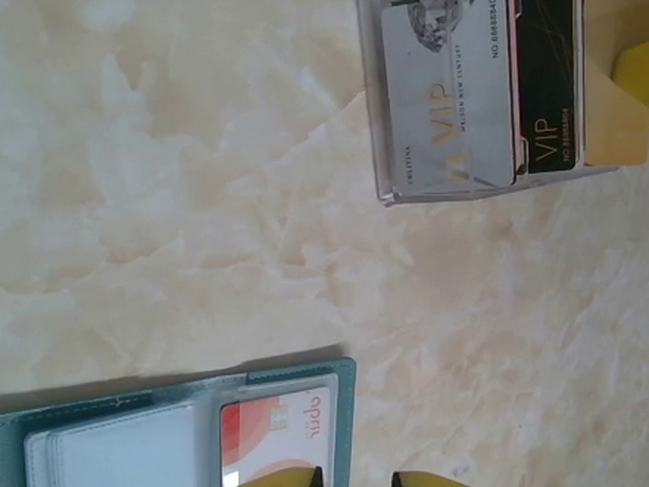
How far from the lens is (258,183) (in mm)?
253

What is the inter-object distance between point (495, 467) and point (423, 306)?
0.459 feet

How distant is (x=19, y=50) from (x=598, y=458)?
48.0 centimetres

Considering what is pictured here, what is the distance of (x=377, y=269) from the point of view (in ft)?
0.97

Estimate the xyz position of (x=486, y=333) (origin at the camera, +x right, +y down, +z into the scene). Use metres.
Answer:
(0.101, 0.056, 0.353)

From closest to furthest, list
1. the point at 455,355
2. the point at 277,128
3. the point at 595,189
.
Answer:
the point at 277,128, the point at 455,355, the point at 595,189

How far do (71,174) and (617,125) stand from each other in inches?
9.81

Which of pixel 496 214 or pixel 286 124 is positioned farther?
pixel 496 214

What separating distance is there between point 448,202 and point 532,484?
22.9 centimetres

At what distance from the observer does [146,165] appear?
22.5 centimetres

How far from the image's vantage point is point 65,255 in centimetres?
21.0

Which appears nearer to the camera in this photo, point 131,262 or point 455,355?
point 131,262

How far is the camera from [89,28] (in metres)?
0.21

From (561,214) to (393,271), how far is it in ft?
0.51

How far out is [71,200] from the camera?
210 mm

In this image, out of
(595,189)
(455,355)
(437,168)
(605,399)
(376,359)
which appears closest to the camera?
(437,168)

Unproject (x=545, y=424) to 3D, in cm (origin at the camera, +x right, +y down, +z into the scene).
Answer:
(16.0, 13.1, 40.3)

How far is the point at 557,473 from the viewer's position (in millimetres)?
419

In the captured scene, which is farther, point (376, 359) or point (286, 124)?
point (376, 359)

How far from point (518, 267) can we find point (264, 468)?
207 mm

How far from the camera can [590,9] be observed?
0.890ft

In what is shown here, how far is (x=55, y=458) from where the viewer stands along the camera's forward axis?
19.9cm

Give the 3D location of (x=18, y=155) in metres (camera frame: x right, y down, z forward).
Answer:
(-0.102, -0.029, 0.199)
